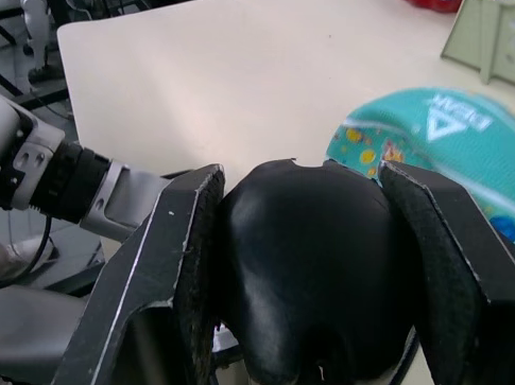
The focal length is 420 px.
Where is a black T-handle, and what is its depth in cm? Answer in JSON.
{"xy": [309, 270], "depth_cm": 6.8}
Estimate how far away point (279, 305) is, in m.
0.07
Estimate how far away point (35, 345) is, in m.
0.43
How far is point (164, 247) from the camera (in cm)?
6.5
